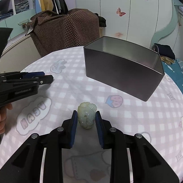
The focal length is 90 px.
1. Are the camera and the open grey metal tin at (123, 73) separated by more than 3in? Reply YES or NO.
YES
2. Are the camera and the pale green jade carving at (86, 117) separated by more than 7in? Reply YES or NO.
NO
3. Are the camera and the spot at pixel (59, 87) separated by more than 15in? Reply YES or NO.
NO
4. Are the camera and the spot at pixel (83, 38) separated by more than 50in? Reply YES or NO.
NO
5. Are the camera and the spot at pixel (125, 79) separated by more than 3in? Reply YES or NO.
YES
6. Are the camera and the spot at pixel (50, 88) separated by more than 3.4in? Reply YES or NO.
YES
